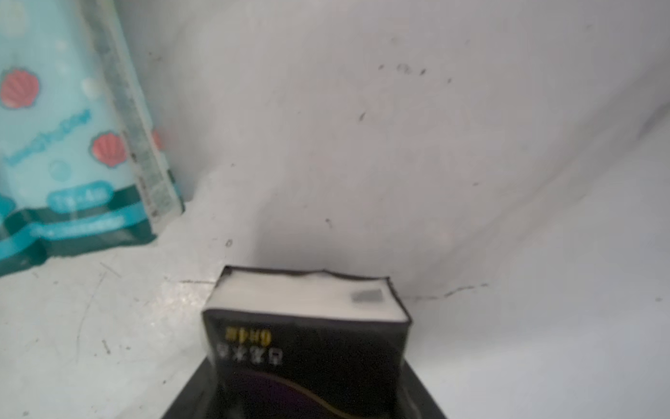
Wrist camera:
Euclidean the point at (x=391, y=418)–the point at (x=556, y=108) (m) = 0.088
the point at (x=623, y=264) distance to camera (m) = 0.110
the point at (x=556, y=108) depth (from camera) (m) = 0.094
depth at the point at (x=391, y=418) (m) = 0.081
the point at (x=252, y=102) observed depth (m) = 0.087
